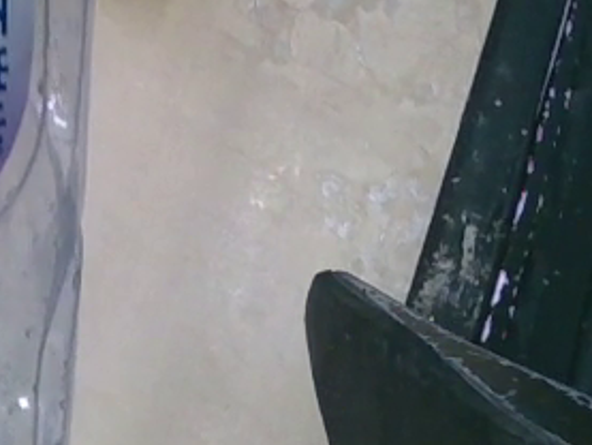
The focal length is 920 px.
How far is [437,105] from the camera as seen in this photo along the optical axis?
0.530 m

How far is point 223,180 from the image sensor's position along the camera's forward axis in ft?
1.653

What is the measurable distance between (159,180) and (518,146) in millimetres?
190

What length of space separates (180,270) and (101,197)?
6.0 cm

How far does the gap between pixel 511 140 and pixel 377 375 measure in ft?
1.373

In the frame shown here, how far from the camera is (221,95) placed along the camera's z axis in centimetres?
52.3

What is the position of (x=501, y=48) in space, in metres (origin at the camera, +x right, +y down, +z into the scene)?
(0.110, -0.098, 0.546)

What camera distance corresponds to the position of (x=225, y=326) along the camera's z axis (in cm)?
47.5

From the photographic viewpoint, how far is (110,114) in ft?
1.686

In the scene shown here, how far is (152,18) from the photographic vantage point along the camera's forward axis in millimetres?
539

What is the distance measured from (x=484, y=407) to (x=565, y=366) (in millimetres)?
394

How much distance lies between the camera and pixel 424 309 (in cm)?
48.8

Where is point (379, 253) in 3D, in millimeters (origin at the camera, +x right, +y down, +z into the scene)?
(39, 15, 496)

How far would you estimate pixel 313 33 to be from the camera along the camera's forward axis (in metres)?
0.542

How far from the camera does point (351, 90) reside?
529mm

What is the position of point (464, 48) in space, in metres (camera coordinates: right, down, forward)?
(0.091, -0.098, 0.544)
